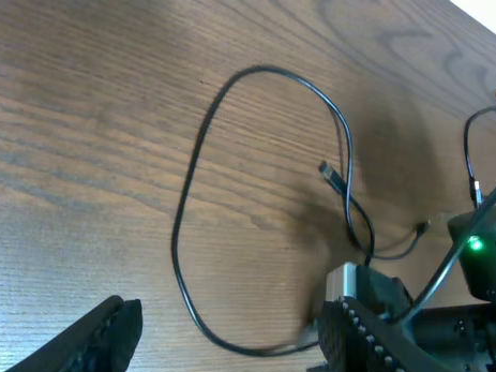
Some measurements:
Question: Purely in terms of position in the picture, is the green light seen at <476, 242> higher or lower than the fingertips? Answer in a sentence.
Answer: In the picture, the green light seen at <476, 242> appears higher than the fingertips.

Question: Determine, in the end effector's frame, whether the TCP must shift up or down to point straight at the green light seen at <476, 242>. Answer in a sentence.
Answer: It's down in the gripper's frame.

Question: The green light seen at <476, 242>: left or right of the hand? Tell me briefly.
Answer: Right, judging by the image.

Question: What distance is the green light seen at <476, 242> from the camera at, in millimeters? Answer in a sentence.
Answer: I'd estimate 244 mm.

